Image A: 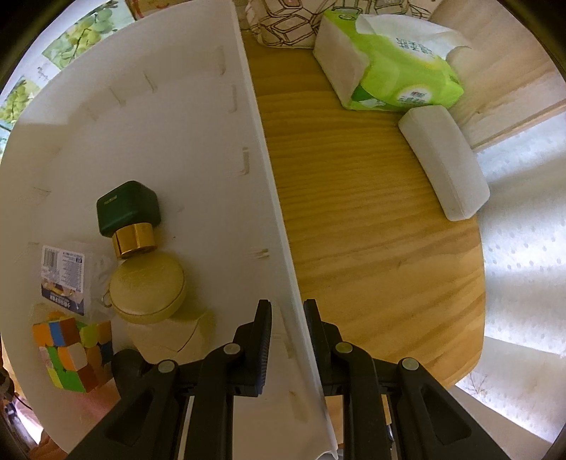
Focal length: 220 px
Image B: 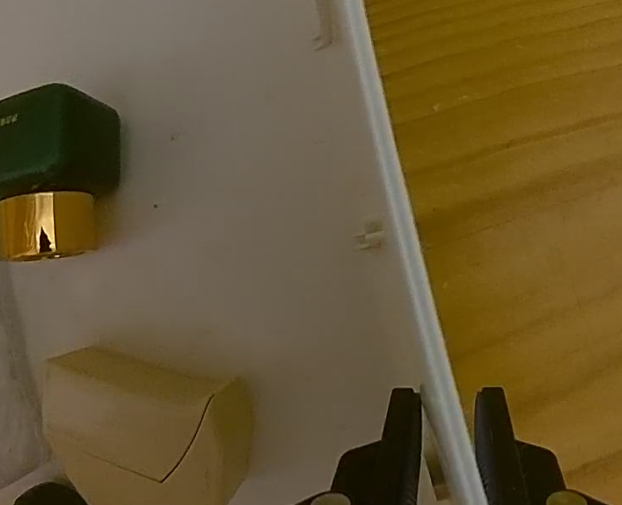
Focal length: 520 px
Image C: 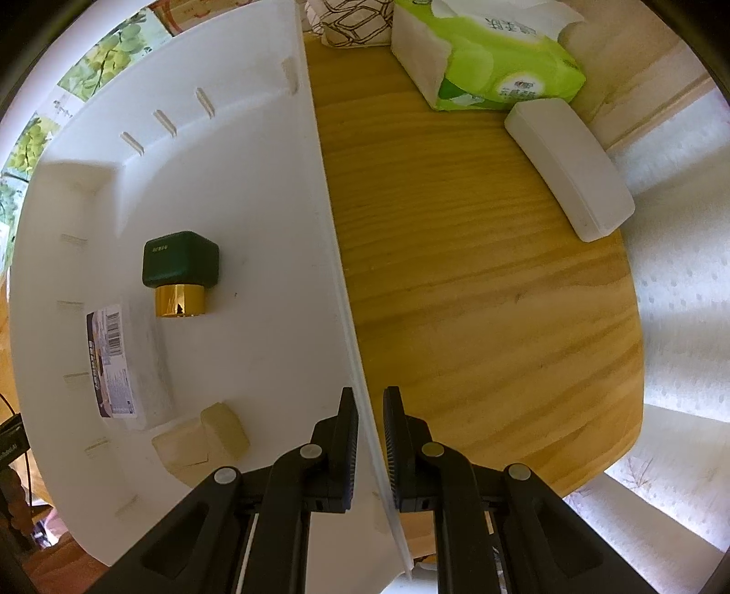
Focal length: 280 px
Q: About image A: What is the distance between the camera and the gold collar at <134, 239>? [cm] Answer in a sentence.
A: The z-distance from the camera to the gold collar at <134, 239> is 10.4 centimetres.
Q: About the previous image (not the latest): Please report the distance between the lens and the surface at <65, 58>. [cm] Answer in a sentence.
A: The scene depth at the surface at <65, 58> is 16.9 centimetres.
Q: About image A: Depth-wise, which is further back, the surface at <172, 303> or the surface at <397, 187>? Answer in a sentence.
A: Comparing how far the surface at <172, 303> and the surface at <397, 187> are from the camera, the farther is the surface at <397, 187>.
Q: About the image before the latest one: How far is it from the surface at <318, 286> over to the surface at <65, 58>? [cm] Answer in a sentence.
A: distance from the surface at <318, 286> to the surface at <65, 58> is roughly 12.8 centimetres
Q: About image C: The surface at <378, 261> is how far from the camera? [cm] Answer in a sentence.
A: The depth of the surface at <378, 261> is 16.7 centimetres.
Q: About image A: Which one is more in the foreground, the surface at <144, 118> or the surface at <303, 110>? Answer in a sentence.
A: Of the surface at <303, 110> and the surface at <144, 118>, the one nearer the lens is the surface at <144, 118>.
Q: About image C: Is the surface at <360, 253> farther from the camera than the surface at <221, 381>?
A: Yes
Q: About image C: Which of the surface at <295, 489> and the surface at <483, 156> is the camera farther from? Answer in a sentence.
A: As for the surface at <295, 489> and the surface at <483, 156>, the farther away is the surface at <483, 156>.
